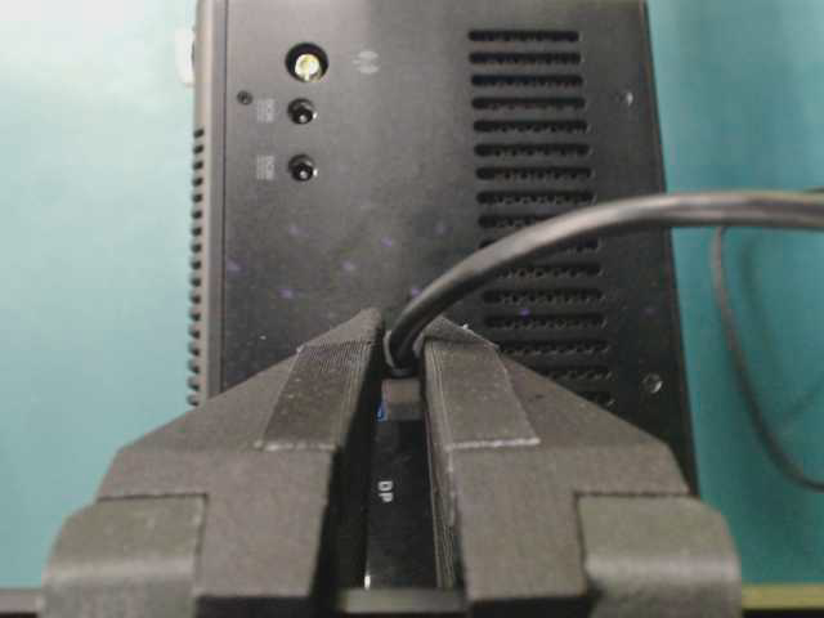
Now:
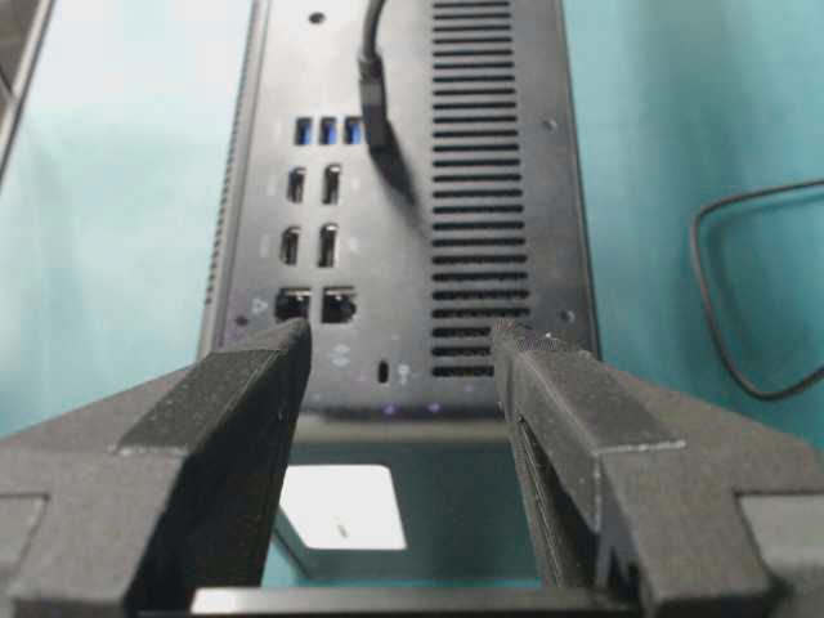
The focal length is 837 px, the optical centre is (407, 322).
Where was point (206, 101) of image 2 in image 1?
[98, 29]
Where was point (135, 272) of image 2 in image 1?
[34, 299]
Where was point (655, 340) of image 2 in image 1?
hidden
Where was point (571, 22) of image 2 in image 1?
out of view
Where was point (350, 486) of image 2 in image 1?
out of view
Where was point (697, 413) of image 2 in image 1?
on the gripper
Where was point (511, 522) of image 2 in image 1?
out of view
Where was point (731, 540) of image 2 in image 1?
on the gripper
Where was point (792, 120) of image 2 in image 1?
out of view
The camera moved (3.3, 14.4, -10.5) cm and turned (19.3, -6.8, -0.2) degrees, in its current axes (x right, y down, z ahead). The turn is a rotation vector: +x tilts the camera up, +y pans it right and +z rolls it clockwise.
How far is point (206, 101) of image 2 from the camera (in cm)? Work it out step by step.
In image 1: (98, 29)
Lens distortion: small
With the camera's turn undone = (98, 29) rotated by (-19.3, 6.8, 0.2) degrees = (221, 326)
Shift in y = 326 - 101 = 225 px
Pixels from centre = 326 - 322 = 4 px
Depth = (focal length * move down - pixels from centre * move ahead) / shift = (837 * 14.4 - 4 * (-10.5)) / 225 = (12052.8 - (-42)) / 225 = 12094.8 / 225 = 53.8 cm
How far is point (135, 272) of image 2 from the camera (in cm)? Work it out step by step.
In image 1: (34, 299)
Lens distortion: small
With the camera's turn undone = (34, 299) rotated by (-19.3, 6.8, 0.2) degrees = (133, 583)
Shift in y = 583 - 272 = 311 px
Pixels from centre = 583 - 322 = 261 px
Depth = (focal length * move down - pixels from centre * move ahead) / shift = (837 * 14.4 - 261 * (-10.5)) / 311 = (12052.8 - (-2740.5)) / 311 = 14793.3 / 311 = 47.6 cm
